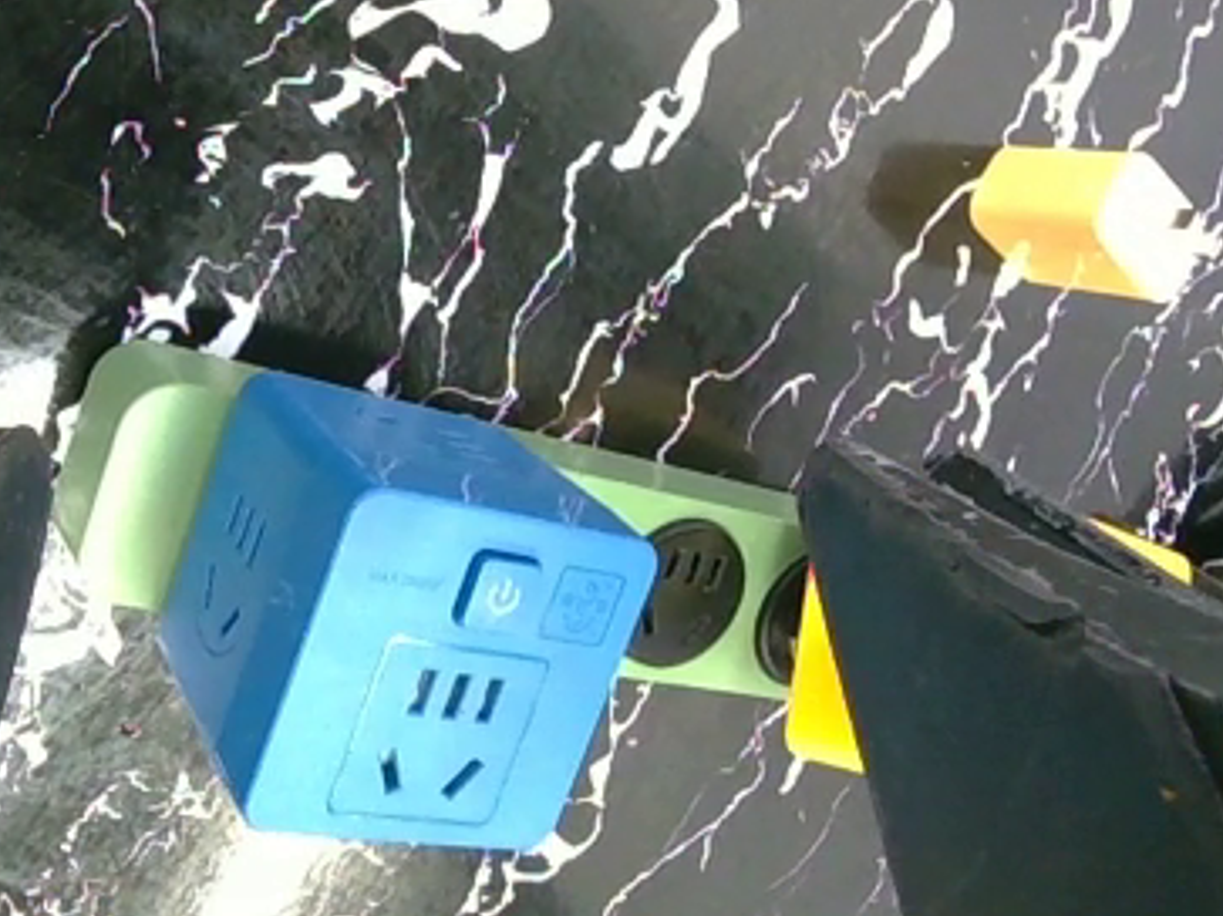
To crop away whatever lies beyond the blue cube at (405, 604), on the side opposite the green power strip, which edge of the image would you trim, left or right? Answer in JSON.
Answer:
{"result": "right"}
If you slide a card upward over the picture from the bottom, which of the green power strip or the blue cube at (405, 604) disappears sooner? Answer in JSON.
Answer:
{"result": "the blue cube"}
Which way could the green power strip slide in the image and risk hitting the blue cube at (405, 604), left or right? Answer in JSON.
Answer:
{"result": "right"}
